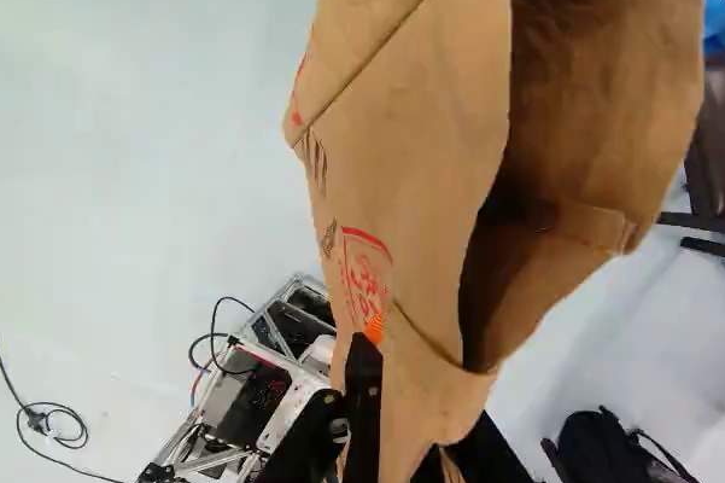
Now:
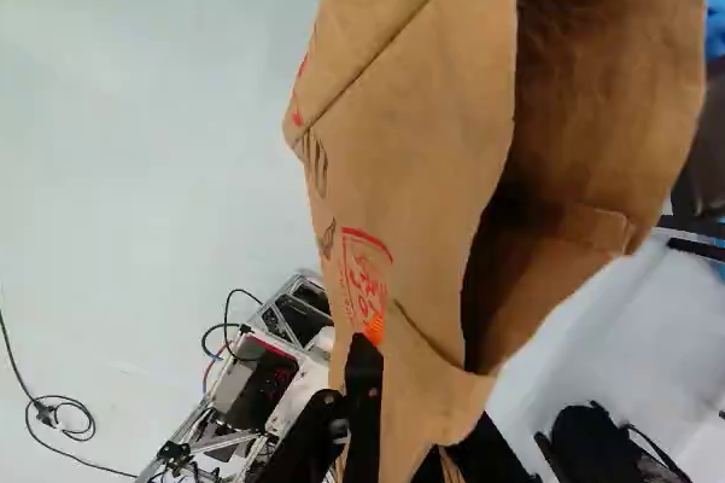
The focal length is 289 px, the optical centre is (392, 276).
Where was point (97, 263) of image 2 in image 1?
[85, 266]
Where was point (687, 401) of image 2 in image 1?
[698, 405]
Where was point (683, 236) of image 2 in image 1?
[697, 234]
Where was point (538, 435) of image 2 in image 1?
[545, 441]
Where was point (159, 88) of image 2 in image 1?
[147, 83]
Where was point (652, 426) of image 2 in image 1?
[662, 432]
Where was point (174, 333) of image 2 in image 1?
[166, 339]
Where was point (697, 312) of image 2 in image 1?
[710, 313]
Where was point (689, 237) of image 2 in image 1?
[703, 235]
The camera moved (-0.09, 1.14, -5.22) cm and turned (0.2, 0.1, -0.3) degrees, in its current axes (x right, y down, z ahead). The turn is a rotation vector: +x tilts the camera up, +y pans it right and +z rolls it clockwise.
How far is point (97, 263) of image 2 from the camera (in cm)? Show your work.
Match in image 1: (85, 266)
Lens distortion: too large to triangulate
Depth: about 117.4 cm
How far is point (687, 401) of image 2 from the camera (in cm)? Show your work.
Match in image 1: (698, 405)
Lens distortion: too large to triangulate
Depth: about 146.3 cm
